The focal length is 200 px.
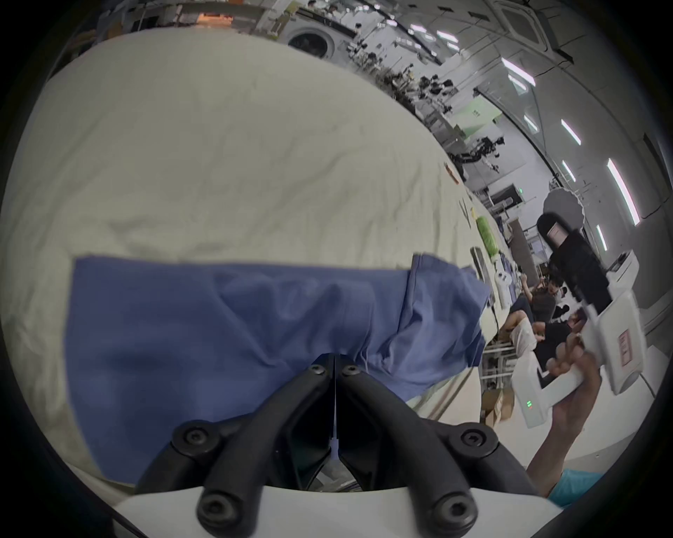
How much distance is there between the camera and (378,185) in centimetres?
27.3

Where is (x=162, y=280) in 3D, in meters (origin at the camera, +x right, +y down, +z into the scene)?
(-0.109, 0.007, 0.092)

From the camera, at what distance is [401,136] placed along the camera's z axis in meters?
0.47

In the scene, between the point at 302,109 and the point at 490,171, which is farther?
the point at 490,171

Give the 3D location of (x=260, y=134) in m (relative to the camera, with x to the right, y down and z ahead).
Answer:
(-0.087, -0.155, 0.182)

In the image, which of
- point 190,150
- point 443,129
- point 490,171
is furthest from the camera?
point 443,129

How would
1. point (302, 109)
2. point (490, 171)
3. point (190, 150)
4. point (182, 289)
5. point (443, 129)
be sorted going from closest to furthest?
point (182, 289) < point (190, 150) < point (302, 109) < point (490, 171) < point (443, 129)

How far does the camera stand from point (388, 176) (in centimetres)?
30.5

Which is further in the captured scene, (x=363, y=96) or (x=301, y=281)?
(x=363, y=96)

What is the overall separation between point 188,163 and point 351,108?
1.309 ft

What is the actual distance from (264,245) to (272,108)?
22.1 cm

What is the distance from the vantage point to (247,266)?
0.433 feet

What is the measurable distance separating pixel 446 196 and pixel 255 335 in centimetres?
55.5

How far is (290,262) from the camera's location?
0.508ft

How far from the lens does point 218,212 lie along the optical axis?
0.13m

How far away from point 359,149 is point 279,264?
0.25 m

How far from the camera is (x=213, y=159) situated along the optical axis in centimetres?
14.1

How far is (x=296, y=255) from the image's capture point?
0.526 feet

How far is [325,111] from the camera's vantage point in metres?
0.28

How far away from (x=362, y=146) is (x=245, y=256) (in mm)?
285

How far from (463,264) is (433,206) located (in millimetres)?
139

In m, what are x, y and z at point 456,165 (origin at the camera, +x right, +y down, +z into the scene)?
(2.415, -2.104, 3.191)

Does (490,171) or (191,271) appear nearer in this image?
(191,271)
